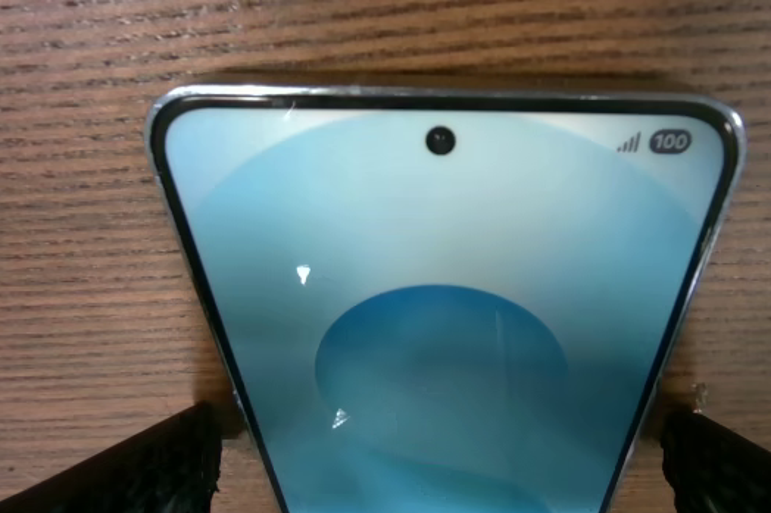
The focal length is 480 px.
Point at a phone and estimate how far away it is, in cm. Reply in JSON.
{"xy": [448, 237], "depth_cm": 6.5}
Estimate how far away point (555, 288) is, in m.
0.07
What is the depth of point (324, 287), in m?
0.07
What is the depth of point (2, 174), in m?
0.07
